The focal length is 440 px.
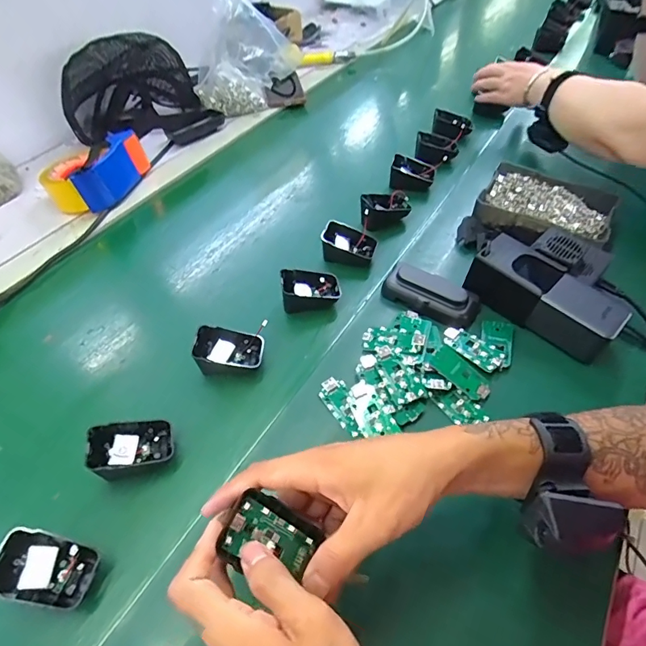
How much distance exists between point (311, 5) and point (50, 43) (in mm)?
707

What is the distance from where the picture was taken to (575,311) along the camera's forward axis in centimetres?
43.9

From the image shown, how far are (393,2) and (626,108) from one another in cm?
83.8

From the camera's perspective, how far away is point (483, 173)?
27.15 inches

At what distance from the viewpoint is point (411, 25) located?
1.135m

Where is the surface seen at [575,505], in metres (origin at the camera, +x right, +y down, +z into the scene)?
(0.161, 0.117, 0.282)

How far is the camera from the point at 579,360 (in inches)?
18.22

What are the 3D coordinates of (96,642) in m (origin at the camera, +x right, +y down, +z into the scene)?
(-0.166, 0.234, 0.323)

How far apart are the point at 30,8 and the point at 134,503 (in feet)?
3.589

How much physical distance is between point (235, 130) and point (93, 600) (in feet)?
2.591

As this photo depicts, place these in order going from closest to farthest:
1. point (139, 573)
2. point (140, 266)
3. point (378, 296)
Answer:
point (139, 573)
point (378, 296)
point (140, 266)

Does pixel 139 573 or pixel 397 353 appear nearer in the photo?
pixel 139 573

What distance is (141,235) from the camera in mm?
736

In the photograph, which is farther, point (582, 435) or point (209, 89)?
point (209, 89)

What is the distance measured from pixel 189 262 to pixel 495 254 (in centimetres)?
38.4

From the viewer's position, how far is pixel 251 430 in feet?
1.412

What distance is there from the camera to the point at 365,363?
44.9 centimetres

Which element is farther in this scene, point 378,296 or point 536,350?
point 378,296

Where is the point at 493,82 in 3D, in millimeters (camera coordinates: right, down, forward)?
(293, -415, 761)

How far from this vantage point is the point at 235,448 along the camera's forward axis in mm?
419

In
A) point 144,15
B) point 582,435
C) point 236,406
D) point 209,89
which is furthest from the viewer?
point 144,15

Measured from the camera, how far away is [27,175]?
2.550 feet

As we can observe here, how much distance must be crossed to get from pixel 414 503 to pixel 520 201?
0.493m
